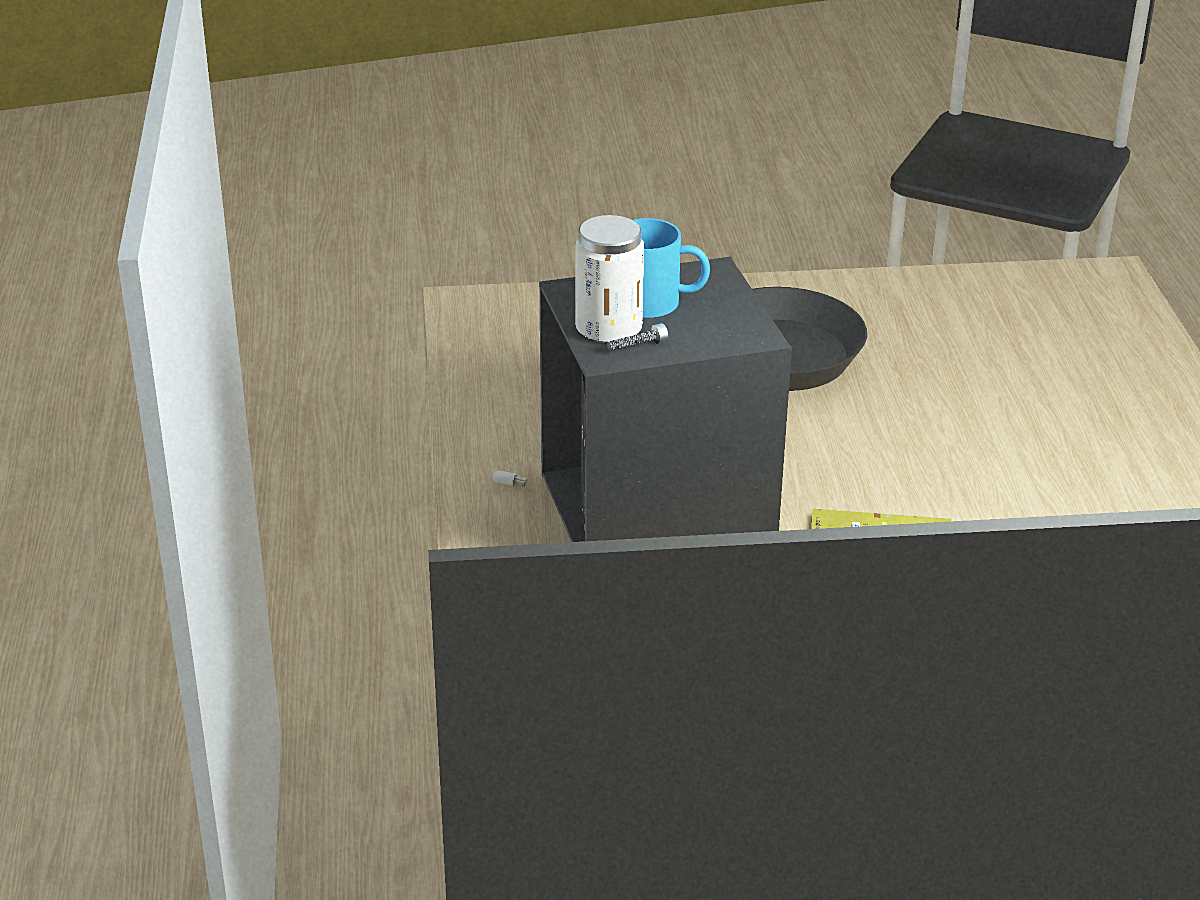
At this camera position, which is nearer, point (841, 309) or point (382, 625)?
point (841, 309)

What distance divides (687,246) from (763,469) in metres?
0.291

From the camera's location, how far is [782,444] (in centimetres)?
248.6

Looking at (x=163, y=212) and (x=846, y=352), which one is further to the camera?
(x=846, y=352)

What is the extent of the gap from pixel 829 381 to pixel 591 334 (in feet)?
1.919

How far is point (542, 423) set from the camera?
2646 millimetres

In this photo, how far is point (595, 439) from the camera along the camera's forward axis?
94.71 inches

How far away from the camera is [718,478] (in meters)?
2.489

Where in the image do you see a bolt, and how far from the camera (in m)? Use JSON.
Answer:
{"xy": [654, 334], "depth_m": 2.404}

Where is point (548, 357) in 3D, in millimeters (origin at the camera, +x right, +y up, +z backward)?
(-66, 118, -2592)

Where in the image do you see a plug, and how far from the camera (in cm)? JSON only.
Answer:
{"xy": [509, 479], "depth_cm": 266.8}

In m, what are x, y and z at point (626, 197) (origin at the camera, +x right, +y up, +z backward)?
(0.069, 0.658, -5.299)

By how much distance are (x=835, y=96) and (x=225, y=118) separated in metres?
1.726

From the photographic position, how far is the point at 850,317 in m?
2.967

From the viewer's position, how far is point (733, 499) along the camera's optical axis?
2.514 m

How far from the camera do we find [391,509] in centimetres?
416.2

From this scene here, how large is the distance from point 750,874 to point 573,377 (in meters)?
0.682

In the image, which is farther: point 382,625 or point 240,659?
point 382,625

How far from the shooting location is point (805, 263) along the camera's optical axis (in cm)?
501.8
